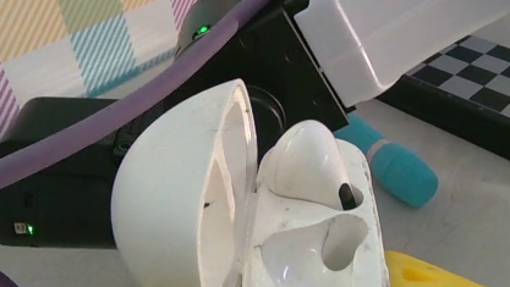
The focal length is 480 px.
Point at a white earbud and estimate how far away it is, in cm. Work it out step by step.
Position in the image: (305, 166)
Edges: (267, 185), (341, 160)
Apparent size = √((341 - 267)² + (185 - 160)²) = 78 px
Actual size ≈ 1.3 cm
Depth = focal length × actual size / apparent size = 480 × 1.3 / 78 = 8.0 cm
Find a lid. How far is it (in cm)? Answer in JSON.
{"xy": [182, 213], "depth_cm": 5.6}
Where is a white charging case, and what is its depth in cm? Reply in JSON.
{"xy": [196, 270], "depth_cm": 5.3}
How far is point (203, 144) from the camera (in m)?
0.066
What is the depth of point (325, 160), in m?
0.080
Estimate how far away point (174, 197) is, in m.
0.058
